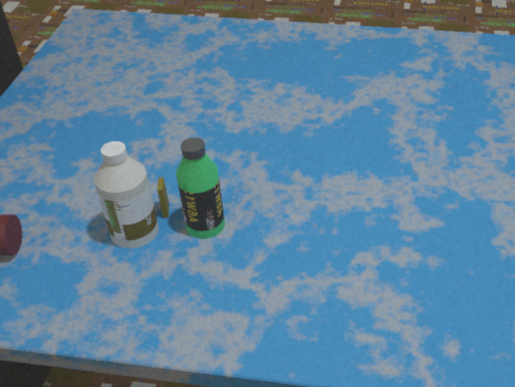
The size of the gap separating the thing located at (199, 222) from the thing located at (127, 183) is 0.038m.
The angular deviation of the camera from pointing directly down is 49 degrees.
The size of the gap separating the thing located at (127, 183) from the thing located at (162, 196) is 0.011m.
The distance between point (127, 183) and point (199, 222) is 0.111m.
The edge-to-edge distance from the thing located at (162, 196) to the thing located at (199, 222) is 0.029m.
